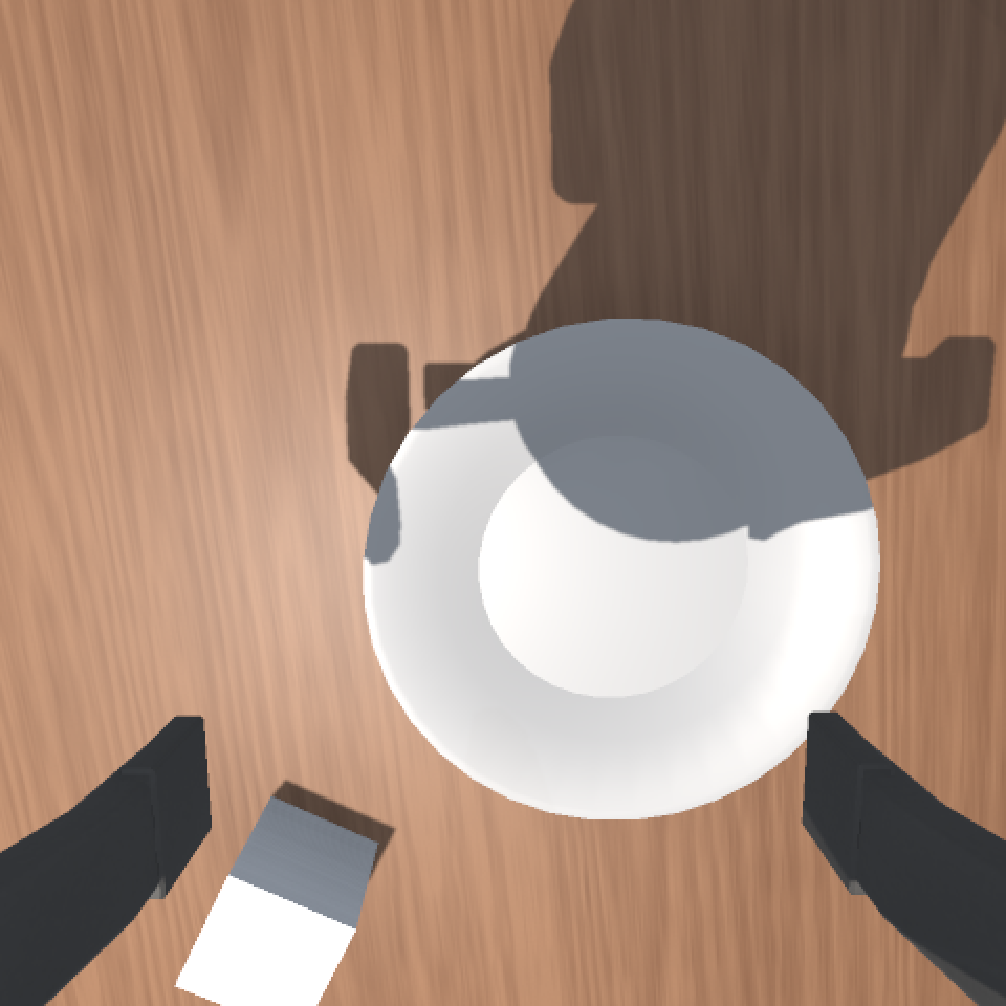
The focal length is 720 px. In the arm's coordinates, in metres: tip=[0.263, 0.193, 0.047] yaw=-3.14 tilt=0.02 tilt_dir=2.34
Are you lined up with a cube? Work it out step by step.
Cube: pixel (281, 912)
Spot straight below the gripper: (501, 584)
Error right in the image ≈ -0.060 m
Error up in the image ≈ -0.082 m
Image right, in the arm's axes = (cos(yaw), sin(yaw)) = (cos(-3.14), sin(-3.14)) = (-1.000, -0.002)
Image up, in the arm's axes = (-sin(yaw), cos(yaw)) = (0.002, -1.000)
Move = error right · image right + error up · image up = -0.060 · (-1.000, -0.002) + (-0.082) · (0.002, -1.000) = (0.060, 0.082) m
New position = tip + move = (0.263, 0.193) + (0.060, 0.082) = (0.323, 0.275) m
Length of the move = √(0.060² + 0.082²) = 0.102 m
Lined up (within 0.02 m)? 0.102 ≥ 0.02, so no
